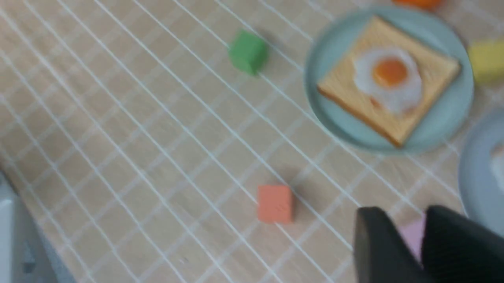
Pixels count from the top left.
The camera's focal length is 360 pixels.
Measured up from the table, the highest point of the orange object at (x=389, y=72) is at four centimetres.
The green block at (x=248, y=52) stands three centimetres high.
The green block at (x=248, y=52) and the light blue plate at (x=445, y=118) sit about twenty-four centimetres from each other.
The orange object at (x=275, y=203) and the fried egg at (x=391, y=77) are nineteen centimetres apart.
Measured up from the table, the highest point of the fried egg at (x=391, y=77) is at four centimetres.
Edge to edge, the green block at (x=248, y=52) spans five centimetres.
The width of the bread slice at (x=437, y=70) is twelve centimetres.
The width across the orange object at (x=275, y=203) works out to four centimetres.
